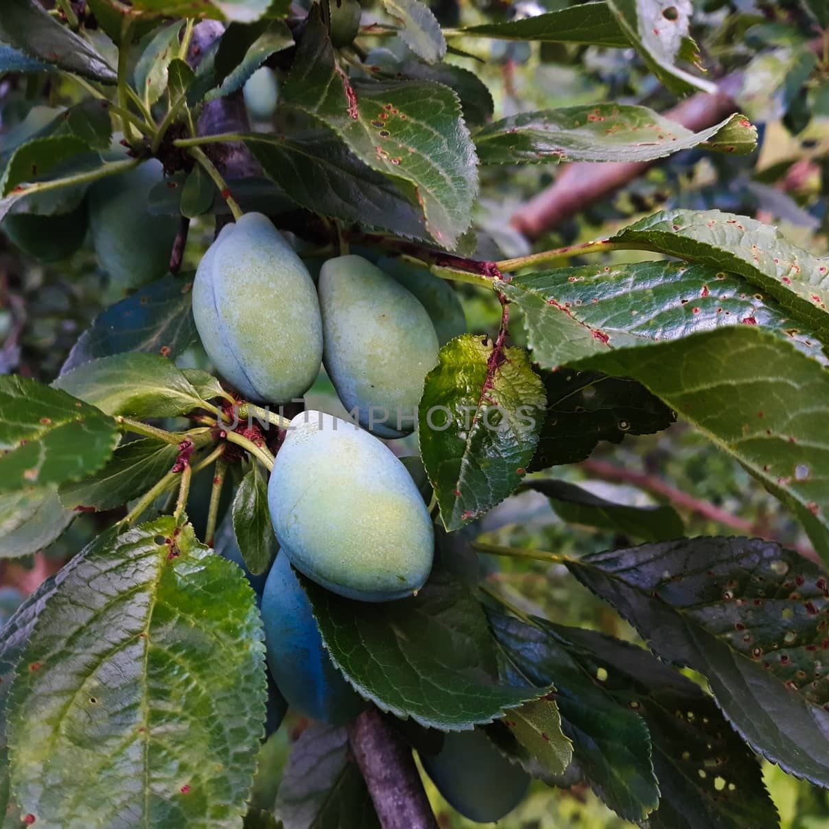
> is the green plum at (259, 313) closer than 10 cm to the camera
No
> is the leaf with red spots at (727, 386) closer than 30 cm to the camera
Yes
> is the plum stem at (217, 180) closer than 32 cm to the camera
Yes
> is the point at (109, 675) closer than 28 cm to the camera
Yes
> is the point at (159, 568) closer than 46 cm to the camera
Yes
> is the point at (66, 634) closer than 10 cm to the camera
No
